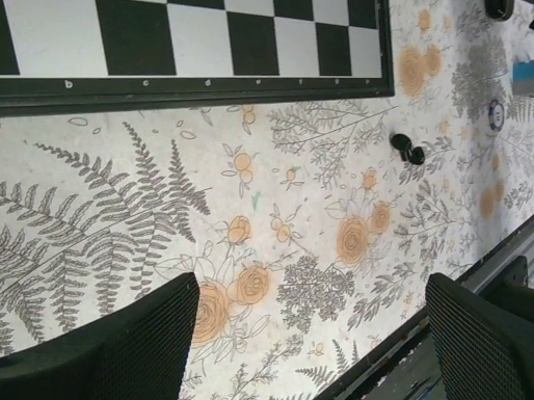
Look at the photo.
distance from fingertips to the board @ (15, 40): 15.6 cm
